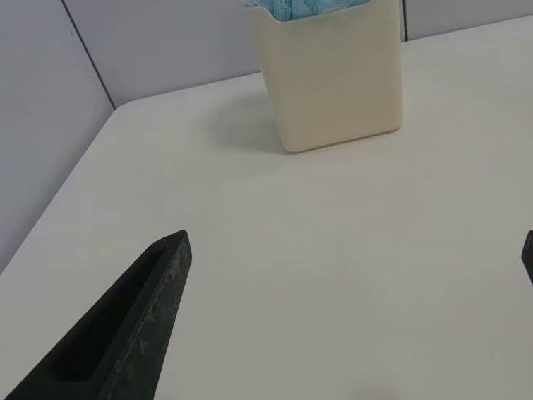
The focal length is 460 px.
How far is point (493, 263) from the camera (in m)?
0.266
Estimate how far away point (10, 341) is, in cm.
29.3
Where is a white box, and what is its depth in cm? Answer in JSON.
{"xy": [330, 55], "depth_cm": 35.4}
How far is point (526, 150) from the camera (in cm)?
34.6
